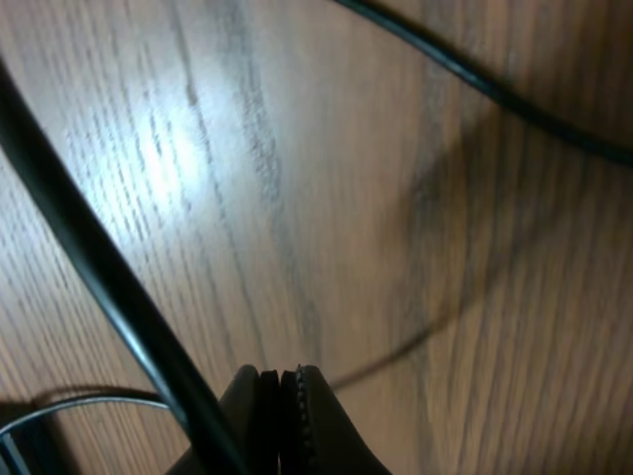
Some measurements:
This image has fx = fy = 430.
depth of the spot at (149, 108) ... 14 cm
which farther the spot at (132, 247) or the spot at (393, 71) ... the spot at (132, 247)
distance camera to the spot at (62, 85) ... 14 cm
distance the spot at (379, 164) to the spot at (62, 85) ... 11 cm
sensor-to-spot at (193, 331) distance ... 18 cm
distance the spot at (132, 247) to the spot at (372, 123) ... 10 cm
the spot at (372, 123) distance to camera ... 14 cm
